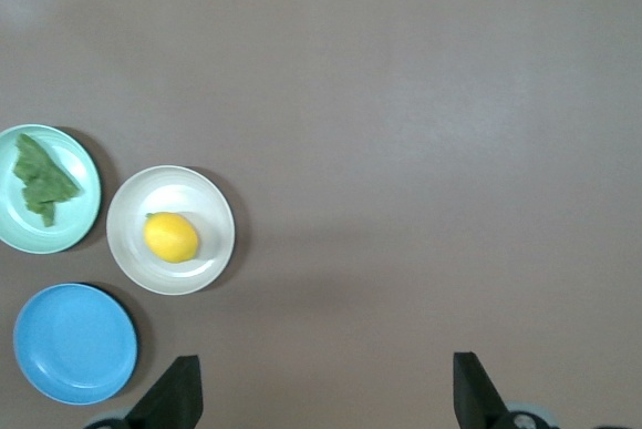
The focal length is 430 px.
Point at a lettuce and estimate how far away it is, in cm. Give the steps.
Position in the image: (42, 182)
Endpoints: (22, 192), (54, 162)
Apparent span = sqrt((54 - 22)^2 + (192 - 162)^2) = 44 px
Actual span: about 7.0 cm
Distance from the camera = focal length * actual span / apparent span = 430 * 7.0 / 44 = 68.4 cm
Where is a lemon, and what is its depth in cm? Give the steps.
Position in the image: (172, 237)
Endpoints: (144, 238), (198, 238)
Apparent span = 198 - 144 = 54 px
Actual span: about 7.3 cm
Distance from the camera = focal length * actual span / apparent span = 430 * 7.3 / 54 = 58.1 cm
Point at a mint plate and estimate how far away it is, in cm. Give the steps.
Position in the image: (80, 221)
Endpoints: (50, 126), (50, 253)
Apparent span = 253 - 126 = 127 px
Actual span: about 19.6 cm
Distance from the camera = focal length * actual span / apparent span = 430 * 19.6 / 127 = 66.4 cm
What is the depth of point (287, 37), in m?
0.635
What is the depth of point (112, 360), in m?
0.683
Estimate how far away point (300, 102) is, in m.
0.642
